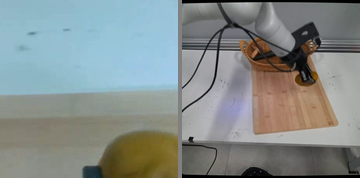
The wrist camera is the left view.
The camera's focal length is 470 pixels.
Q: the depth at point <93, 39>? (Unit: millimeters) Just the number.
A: 398
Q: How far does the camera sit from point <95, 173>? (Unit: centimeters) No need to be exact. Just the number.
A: 17
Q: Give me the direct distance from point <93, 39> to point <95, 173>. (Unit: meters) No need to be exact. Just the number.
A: 0.24
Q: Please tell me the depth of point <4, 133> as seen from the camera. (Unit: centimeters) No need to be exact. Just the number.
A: 36
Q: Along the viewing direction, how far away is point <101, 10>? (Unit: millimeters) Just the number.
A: 405
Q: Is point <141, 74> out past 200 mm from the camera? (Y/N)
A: Y
